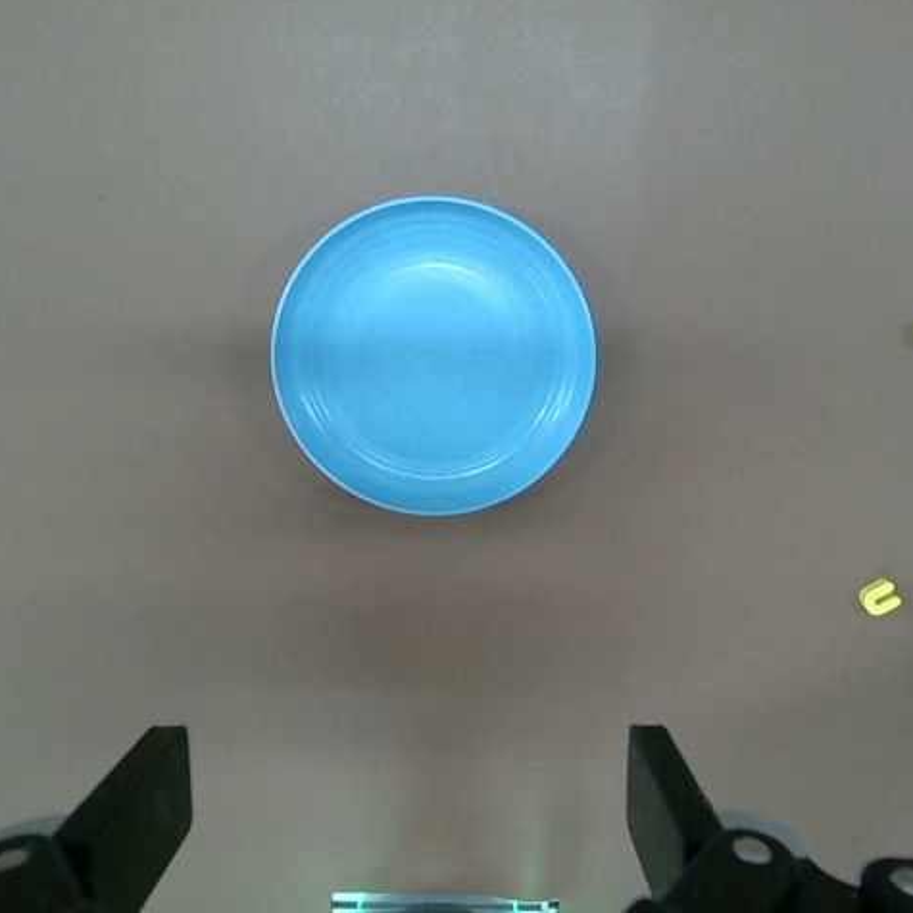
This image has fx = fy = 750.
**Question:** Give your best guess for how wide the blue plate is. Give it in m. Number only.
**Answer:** 0.197

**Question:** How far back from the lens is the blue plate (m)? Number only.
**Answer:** 0.470

